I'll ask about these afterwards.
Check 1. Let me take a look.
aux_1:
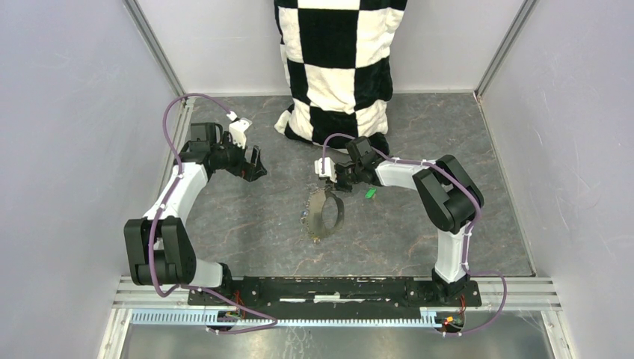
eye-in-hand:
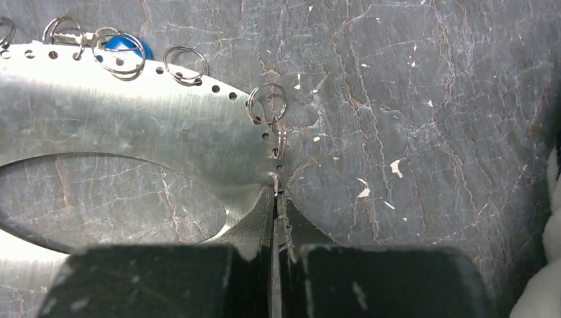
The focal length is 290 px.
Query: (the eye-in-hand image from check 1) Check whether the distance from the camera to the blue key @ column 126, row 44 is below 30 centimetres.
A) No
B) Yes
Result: B) Yes
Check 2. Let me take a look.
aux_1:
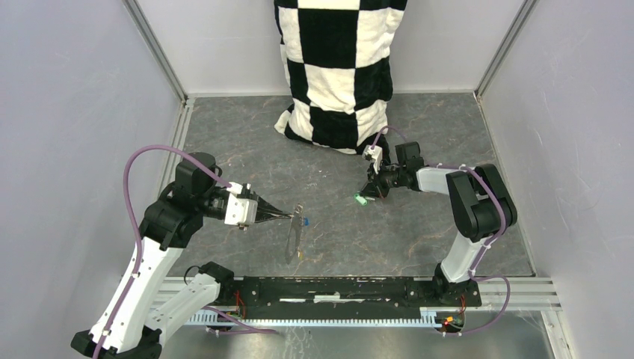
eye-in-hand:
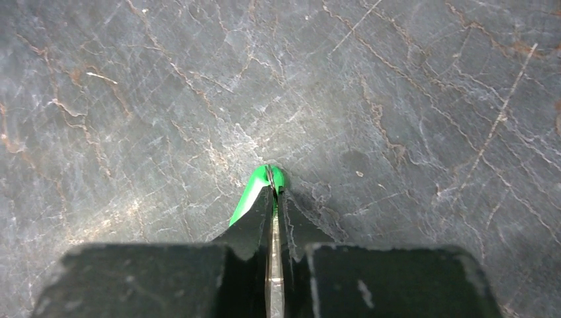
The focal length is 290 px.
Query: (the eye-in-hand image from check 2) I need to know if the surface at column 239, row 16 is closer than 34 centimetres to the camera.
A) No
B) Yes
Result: B) Yes
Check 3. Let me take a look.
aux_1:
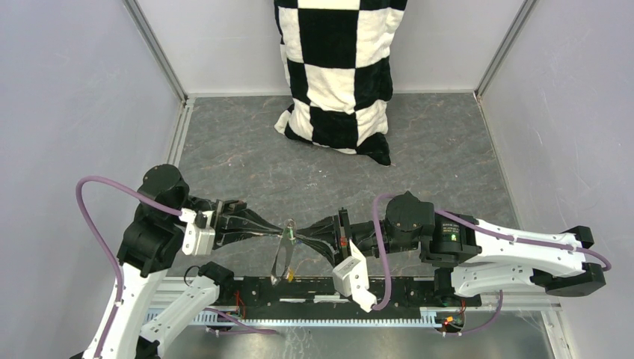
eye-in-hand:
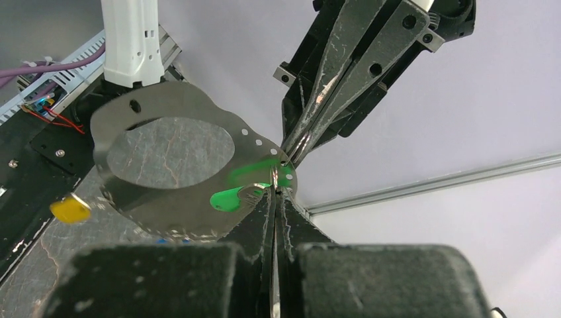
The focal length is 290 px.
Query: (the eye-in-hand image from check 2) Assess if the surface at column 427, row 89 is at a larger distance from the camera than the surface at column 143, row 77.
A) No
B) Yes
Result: A) No
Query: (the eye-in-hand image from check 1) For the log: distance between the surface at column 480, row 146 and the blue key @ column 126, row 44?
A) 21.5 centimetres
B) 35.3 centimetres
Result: A) 21.5 centimetres
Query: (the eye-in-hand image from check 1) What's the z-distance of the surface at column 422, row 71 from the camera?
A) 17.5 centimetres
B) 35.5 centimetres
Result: A) 17.5 centimetres
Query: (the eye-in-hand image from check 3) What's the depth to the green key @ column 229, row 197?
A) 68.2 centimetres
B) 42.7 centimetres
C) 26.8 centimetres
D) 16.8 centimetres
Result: D) 16.8 centimetres
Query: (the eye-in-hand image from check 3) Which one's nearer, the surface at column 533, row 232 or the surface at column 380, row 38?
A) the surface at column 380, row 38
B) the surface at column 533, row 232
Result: A) the surface at column 380, row 38
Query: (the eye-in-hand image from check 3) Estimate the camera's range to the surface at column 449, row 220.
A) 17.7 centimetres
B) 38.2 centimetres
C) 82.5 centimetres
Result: C) 82.5 centimetres
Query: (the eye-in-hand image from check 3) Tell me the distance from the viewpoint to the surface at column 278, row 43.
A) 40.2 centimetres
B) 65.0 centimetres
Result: B) 65.0 centimetres
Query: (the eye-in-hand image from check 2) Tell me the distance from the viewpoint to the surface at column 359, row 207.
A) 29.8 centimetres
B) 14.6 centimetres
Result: B) 14.6 centimetres
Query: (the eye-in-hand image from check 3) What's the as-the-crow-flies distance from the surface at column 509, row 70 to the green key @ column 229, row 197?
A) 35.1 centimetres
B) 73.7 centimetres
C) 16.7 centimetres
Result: B) 73.7 centimetres
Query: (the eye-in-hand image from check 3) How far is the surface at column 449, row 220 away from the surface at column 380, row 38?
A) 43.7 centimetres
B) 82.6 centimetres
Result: B) 82.6 centimetres
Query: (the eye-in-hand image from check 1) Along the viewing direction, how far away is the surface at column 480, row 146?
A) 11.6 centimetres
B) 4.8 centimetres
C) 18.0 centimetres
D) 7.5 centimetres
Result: C) 18.0 centimetres
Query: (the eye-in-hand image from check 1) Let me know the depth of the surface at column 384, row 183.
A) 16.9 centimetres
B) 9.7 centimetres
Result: A) 16.9 centimetres
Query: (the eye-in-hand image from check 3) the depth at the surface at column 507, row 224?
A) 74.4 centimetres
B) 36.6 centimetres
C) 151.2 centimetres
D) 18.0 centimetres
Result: A) 74.4 centimetres
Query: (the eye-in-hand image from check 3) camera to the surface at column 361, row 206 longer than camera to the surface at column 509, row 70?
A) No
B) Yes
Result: B) Yes
